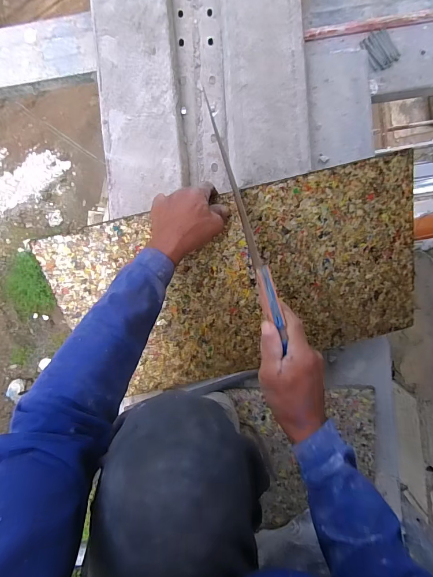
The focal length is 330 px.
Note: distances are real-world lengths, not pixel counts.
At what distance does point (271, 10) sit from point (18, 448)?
811 millimetres

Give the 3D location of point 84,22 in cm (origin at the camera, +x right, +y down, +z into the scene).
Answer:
(-32.0, -64.5, 79.7)

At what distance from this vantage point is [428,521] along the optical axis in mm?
998

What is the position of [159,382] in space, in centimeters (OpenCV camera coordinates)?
(-10.8, 17.7, 61.7)

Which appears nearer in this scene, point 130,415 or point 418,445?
point 130,415

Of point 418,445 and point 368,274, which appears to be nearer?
point 368,274

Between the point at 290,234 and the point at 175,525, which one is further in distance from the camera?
the point at 290,234

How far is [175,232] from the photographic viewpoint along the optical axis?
0.415 metres

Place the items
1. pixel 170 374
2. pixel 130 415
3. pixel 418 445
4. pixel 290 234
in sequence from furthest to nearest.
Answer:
1. pixel 418 445
2. pixel 170 374
3. pixel 290 234
4. pixel 130 415

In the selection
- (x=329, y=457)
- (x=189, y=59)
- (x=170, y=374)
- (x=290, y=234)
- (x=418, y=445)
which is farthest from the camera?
(x=418, y=445)

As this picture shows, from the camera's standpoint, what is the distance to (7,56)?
0.817 metres

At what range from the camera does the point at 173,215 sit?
1.420ft

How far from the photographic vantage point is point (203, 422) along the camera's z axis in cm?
26.0

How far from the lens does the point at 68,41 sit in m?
0.801

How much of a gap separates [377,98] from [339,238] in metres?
0.445

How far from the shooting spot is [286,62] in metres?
0.645

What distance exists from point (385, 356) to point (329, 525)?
0.445 metres

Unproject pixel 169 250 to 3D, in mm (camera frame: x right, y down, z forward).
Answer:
(-57, -46, 398)

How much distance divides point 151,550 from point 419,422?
1.063 m

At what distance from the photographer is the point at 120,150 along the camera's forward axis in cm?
65.1

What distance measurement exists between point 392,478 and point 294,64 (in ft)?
2.870

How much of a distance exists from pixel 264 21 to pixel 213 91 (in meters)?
0.155

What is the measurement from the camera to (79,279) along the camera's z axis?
20.47 inches
